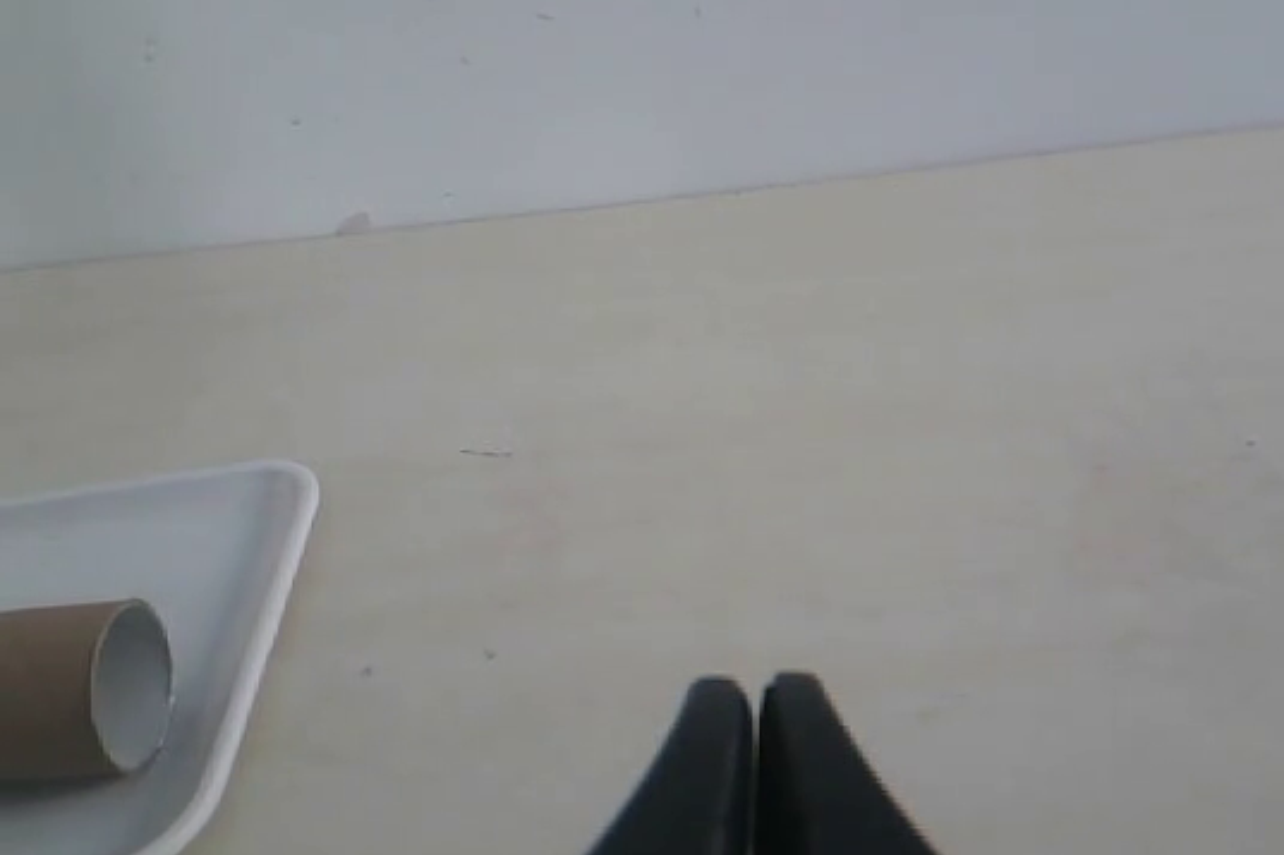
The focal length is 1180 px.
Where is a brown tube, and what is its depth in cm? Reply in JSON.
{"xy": [82, 664], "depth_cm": 32.6}
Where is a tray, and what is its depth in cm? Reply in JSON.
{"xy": [204, 544], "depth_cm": 44.2}
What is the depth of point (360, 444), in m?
0.494
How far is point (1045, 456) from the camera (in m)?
0.434
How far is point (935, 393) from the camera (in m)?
0.477
